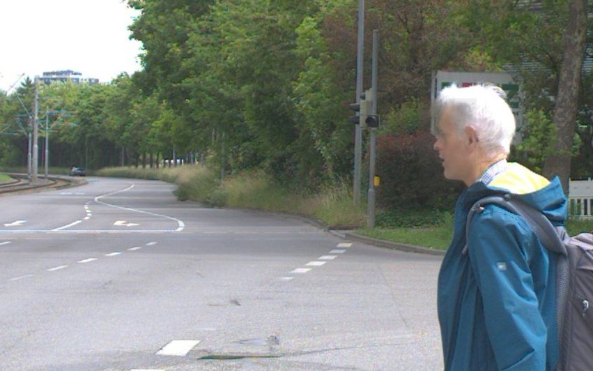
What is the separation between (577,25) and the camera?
2063 inches

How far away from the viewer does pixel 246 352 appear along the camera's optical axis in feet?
62.6

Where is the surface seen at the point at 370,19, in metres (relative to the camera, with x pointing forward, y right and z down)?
(61.92, 1.91, -4.28)

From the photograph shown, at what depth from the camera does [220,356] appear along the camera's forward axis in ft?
61.5

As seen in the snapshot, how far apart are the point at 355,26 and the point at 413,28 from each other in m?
1.66

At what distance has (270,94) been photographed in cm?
7478

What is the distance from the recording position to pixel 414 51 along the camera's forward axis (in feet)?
201

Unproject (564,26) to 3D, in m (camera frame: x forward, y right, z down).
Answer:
(52.72, 5.93, -3.49)

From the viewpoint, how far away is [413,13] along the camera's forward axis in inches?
2333

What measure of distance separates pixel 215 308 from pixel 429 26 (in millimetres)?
34707

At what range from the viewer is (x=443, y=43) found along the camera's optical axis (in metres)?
59.3

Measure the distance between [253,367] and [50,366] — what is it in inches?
59.6

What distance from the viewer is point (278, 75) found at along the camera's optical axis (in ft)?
236

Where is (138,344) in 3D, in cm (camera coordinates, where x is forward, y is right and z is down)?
(1954, -129, 129)

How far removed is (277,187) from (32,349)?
2290 inches

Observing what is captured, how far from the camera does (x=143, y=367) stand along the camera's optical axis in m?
17.6
